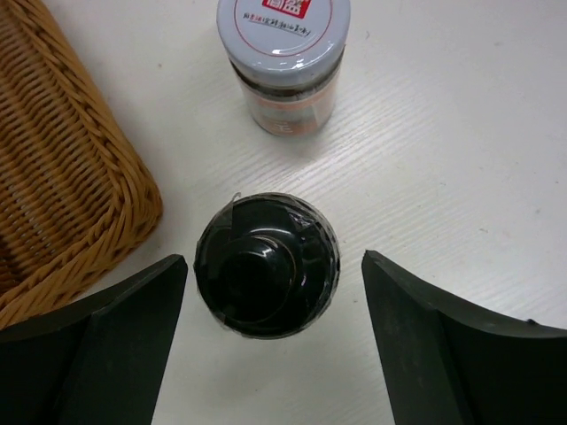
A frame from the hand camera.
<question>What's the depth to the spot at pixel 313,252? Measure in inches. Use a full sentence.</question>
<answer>The camera is separated from the spot at pixel 313,252 by 5.0 inches.</answer>
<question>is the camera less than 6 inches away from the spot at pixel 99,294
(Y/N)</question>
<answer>Y</answer>
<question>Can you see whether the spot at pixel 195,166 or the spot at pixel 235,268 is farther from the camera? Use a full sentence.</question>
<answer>For the spot at pixel 195,166 versus the spot at pixel 235,268, the deeper object is the spot at pixel 195,166.</answer>
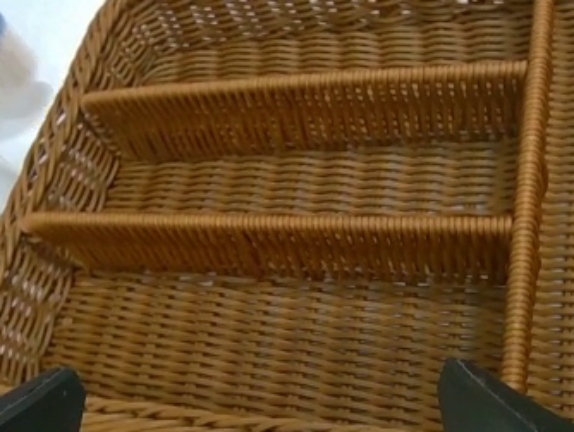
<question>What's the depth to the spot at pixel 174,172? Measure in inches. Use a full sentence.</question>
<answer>The camera is separated from the spot at pixel 174,172 by 16.6 inches.</answer>
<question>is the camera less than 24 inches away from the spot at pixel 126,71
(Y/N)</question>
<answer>Y</answer>
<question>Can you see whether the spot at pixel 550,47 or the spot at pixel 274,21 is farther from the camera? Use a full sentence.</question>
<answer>For the spot at pixel 550,47 versus the spot at pixel 274,21, the deeper object is the spot at pixel 274,21.</answer>
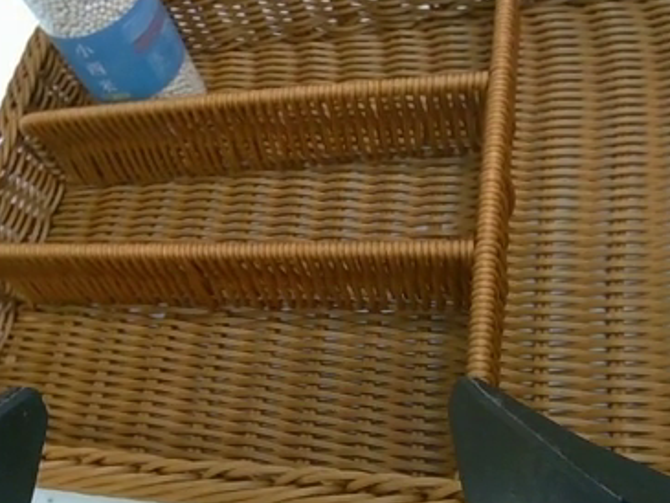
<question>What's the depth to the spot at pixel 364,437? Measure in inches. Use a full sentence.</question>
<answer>The camera is separated from the spot at pixel 364,437 by 11.7 inches.</answer>
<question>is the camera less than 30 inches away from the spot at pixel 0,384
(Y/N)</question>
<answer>Y</answer>
